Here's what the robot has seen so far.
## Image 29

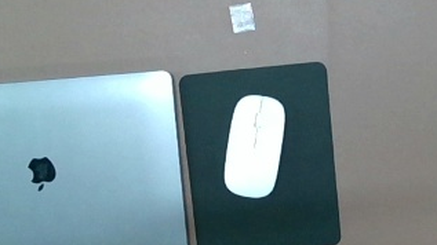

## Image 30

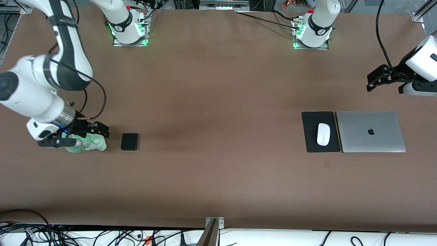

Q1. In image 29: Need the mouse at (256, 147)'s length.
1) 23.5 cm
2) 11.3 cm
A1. 2

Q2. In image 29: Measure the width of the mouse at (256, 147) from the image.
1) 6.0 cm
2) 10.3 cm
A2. 1

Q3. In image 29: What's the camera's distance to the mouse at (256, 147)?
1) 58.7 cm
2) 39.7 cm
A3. 1

